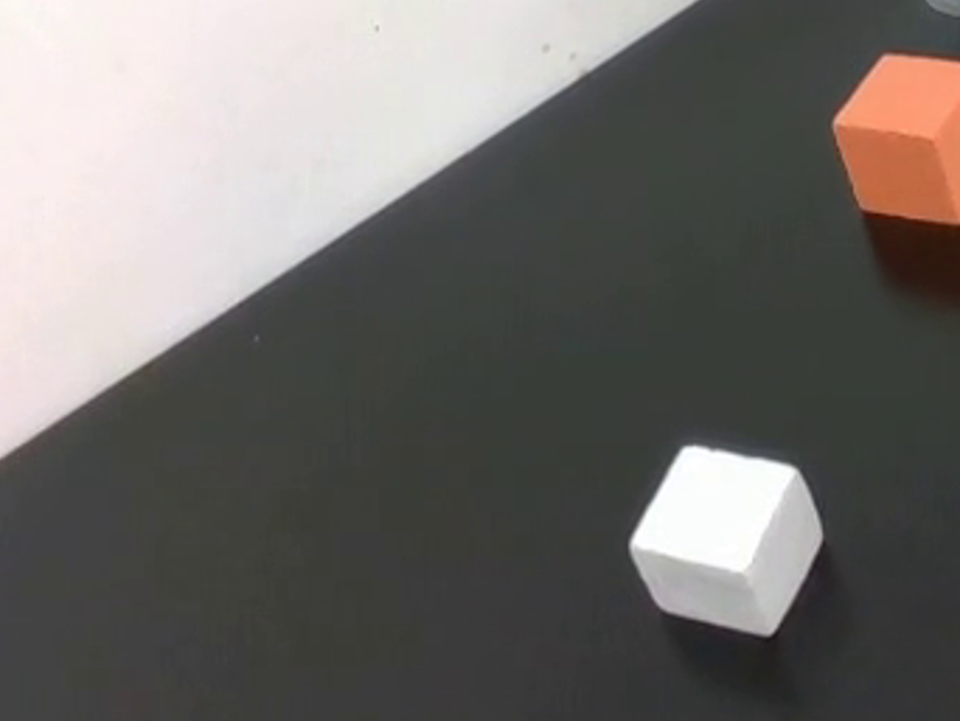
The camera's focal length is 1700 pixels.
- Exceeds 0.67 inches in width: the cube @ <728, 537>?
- yes
